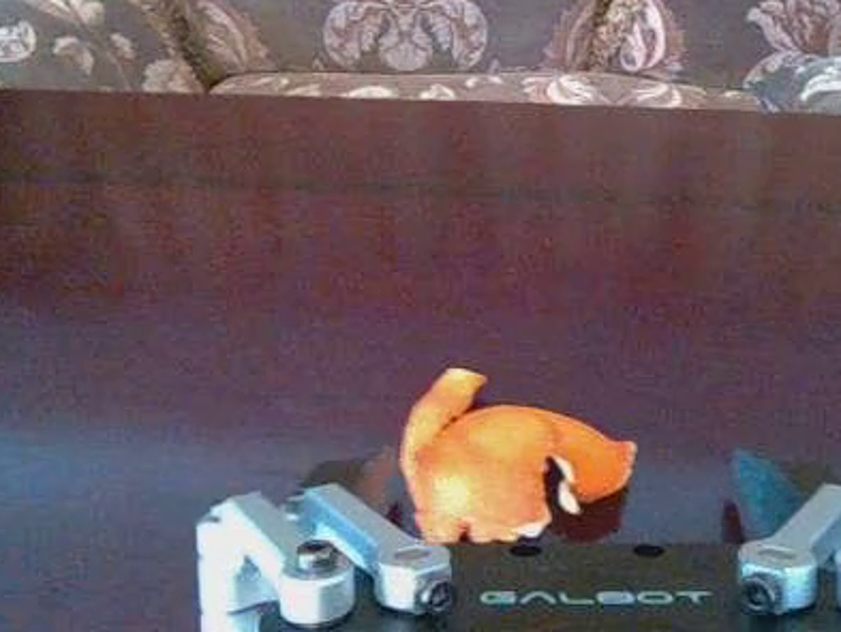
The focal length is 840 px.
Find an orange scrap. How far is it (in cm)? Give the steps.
Pixel: (497, 468)
Edge pixels: (401, 435), (577, 513)
Span in the image = √((577 − 401)² + (513 − 435)²) = 193 px
True span ≈ 5.2 cm
Distance = focal length × true span ÷ span in the image = 840 × 5.2 ÷ 193 = 22.6 cm
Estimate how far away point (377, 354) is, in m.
0.261
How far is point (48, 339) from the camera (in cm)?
26.8
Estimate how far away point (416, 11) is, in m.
1.247
